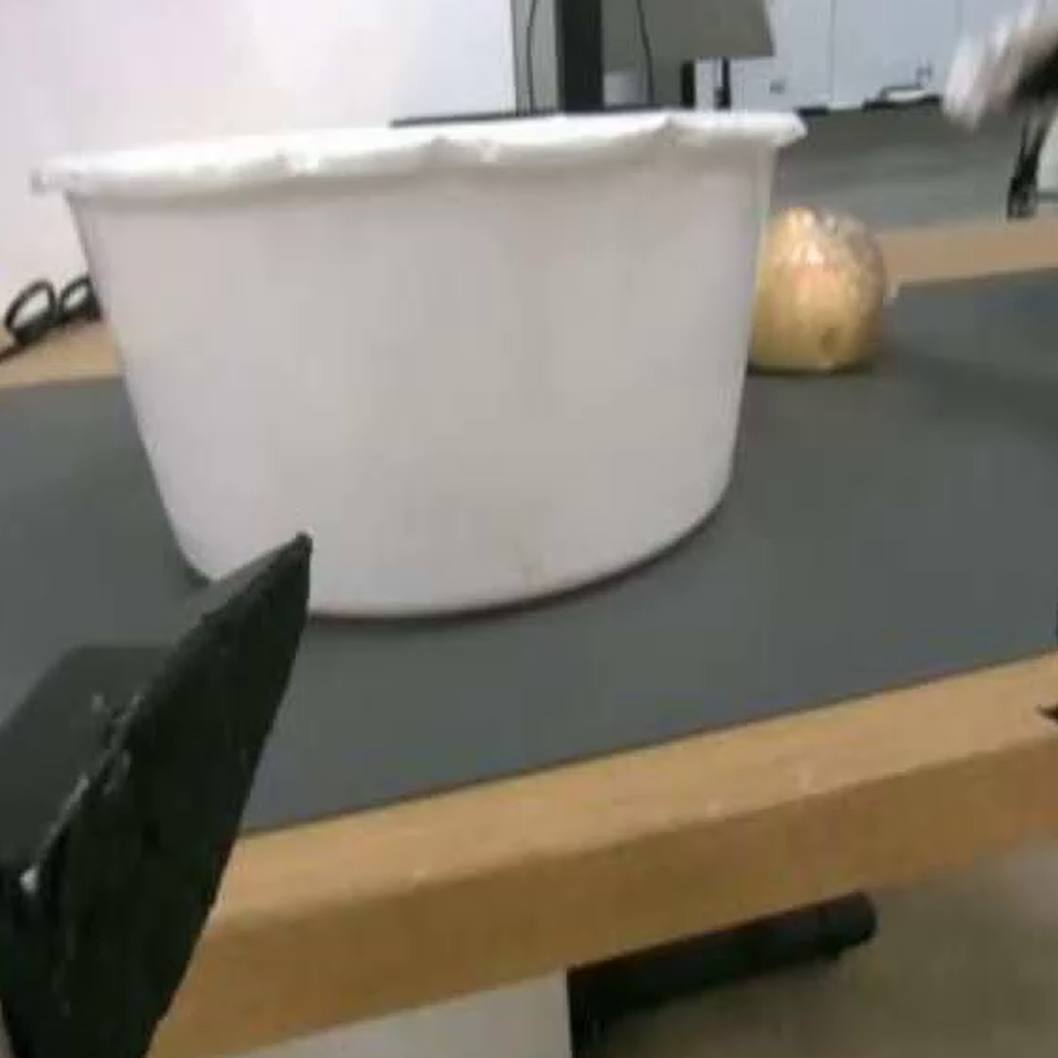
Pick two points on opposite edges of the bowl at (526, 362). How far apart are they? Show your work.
True span ~ 17.3 cm
Opposite edges: (128, 388), (746, 349)
Apparent span = sqrt((746 - 128)**2 + (388 - 349)**2) = 619 px
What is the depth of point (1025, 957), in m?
1.270
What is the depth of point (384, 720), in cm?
21.2
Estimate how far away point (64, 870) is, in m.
0.075
